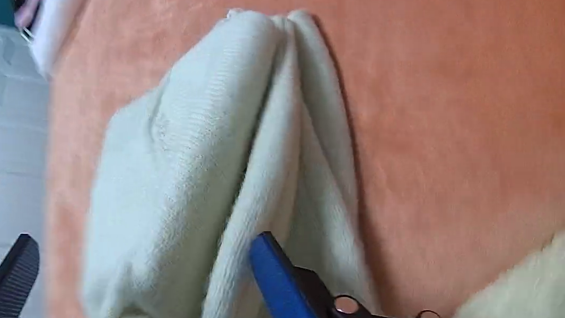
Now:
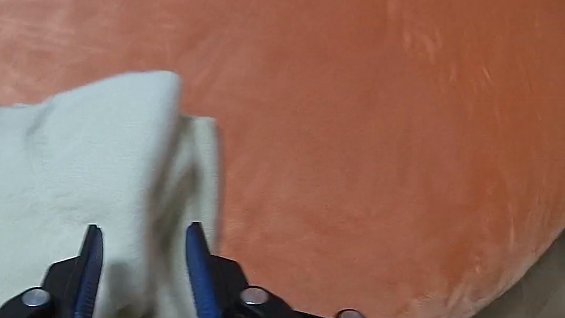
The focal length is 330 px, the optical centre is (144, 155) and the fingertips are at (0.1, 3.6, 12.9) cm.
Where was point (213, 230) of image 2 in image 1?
[345, 124]
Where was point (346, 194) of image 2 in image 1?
[468, 24]
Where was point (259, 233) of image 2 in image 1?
[395, 109]
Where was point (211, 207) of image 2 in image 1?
[336, 99]
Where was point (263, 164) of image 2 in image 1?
[372, 30]
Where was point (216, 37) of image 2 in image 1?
out of view
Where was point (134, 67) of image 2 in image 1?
[229, 3]
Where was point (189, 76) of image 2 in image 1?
out of view
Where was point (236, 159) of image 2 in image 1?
[346, 36]
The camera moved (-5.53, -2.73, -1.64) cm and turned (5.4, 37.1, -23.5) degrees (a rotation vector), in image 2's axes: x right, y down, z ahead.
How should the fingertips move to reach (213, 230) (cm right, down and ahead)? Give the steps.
Same point in image 1: (345, 124)
Lens distortion: too large to triangulate
Depth ≈ 21.2 cm
Right of the camera ≈ 4.6 cm
Down from the camera ≈ 5.0 cm
From the fingertips = (right, down, depth) - fingertips = (4.6, 5.0, 21.2) - (0.1, 3.6, 12.9) = (4.5, 1.4, 8.3) cm
Between the fingers? no
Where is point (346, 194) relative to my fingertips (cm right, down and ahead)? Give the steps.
Same point in image 1: (468, 24)
Lens distortion: too large to triangulate
Depth ≈ 19.7 cm
Right of the camera ≈ 14.1 cm
Down from the camera ≈ 2.7 cm
From the fingertips = (right, down, depth) - fingertips = (14.1, 2.7, 19.7) - (0.1, 3.6, 12.9) = (14.0, -0.9, 6.8) cm
Between the fingers? no
